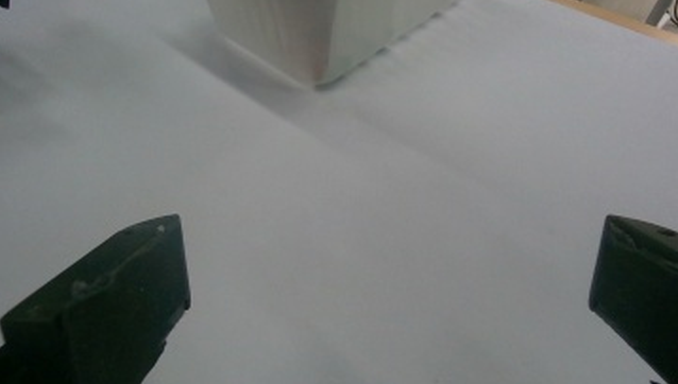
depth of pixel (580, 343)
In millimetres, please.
186 millimetres
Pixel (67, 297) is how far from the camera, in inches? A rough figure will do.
2 inches
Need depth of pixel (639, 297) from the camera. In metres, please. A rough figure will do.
0.07 metres
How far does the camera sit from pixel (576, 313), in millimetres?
195 millimetres
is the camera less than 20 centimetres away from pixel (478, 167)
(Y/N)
N
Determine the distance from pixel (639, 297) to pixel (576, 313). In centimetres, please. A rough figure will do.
14 centimetres
